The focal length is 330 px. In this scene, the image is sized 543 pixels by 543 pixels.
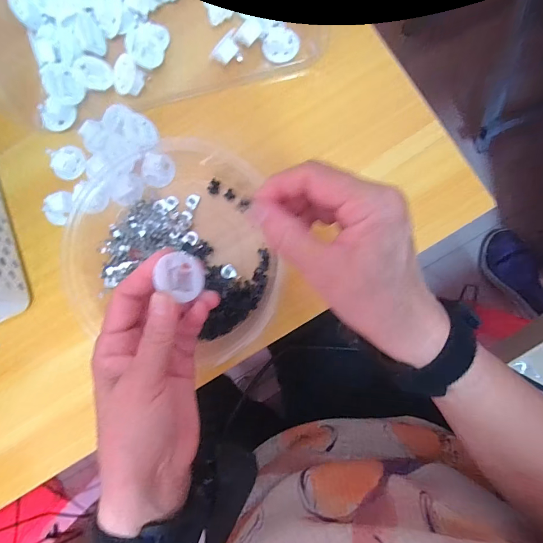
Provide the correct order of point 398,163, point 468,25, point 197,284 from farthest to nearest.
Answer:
1. point 468,25
2. point 398,163
3. point 197,284

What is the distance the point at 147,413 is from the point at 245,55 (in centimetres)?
32.1

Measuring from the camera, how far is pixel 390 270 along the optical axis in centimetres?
17.4

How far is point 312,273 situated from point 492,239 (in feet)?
2.46

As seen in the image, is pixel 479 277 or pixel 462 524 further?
pixel 479 277

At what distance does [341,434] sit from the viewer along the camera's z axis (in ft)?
1.07

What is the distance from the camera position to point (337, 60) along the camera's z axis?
310mm

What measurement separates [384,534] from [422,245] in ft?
0.72

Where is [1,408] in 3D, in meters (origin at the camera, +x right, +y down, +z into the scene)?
(-0.263, 0.134, 0.322)

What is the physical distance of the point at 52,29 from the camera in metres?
0.31

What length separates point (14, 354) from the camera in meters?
0.32

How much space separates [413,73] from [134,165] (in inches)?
31.93

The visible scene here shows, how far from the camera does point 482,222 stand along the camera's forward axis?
2.571 feet

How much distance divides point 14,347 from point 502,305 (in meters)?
0.85

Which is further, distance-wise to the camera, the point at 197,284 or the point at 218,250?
the point at 218,250

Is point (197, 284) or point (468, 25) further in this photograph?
point (468, 25)

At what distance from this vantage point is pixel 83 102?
1.046 ft

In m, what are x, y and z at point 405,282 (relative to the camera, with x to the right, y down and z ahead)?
(0.072, 0.006, 0.178)

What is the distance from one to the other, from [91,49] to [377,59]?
0.27 meters

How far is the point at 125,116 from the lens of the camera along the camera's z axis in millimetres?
306

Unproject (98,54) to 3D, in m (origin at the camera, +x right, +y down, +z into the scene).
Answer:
(-0.167, -0.210, 0.321)

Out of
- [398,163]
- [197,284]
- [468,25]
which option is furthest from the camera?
[468,25]

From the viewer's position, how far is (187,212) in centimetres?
31.3
